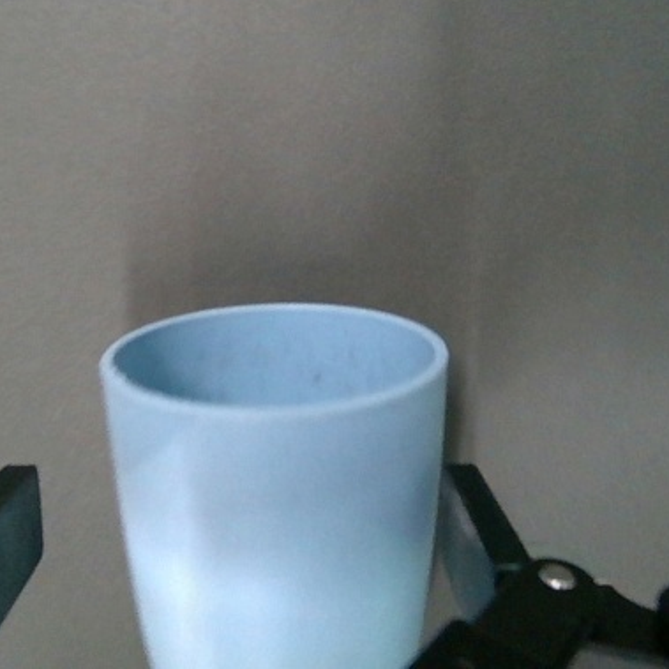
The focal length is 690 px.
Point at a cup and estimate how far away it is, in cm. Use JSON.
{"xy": [274, 429], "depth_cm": 12.4}
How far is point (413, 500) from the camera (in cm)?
13.9
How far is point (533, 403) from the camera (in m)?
0.188
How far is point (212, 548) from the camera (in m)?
0.129
